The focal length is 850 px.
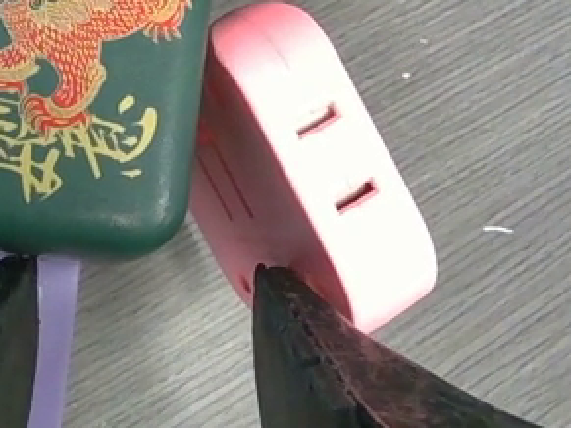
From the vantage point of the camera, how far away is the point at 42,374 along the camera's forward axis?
162 mm

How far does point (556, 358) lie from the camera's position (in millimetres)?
256

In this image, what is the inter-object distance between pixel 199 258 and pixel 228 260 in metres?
0.045

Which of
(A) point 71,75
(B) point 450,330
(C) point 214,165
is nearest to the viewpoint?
(A) point 71,75

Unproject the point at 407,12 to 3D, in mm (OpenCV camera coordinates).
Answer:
(33, -57, 244)

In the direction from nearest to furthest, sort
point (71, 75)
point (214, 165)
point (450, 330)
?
1. point (71, 75)
2. point (214, 165)
3. point (450, 330)

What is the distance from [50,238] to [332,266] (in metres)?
0.042

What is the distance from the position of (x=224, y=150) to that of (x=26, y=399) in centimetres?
5.2

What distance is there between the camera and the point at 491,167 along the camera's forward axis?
252 millimetres

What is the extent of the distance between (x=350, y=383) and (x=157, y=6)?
57mm

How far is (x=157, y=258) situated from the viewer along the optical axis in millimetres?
208

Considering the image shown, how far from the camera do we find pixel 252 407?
0.709 feet

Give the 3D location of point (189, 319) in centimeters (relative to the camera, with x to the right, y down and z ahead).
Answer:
(-2.5, 2.6, 21.1)

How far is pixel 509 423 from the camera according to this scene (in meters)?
0.085

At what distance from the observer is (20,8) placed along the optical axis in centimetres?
10.9

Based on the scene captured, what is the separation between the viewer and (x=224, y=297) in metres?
0.215

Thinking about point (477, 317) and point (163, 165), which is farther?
point (477, 317)

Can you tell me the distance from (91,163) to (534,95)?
0.591ft

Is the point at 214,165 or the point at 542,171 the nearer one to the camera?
the point at 214,165

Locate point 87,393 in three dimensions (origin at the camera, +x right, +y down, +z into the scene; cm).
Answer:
(-4.8, 4.3, 19.9)

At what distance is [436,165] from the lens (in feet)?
0.801

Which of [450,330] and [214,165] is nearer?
[214,165]
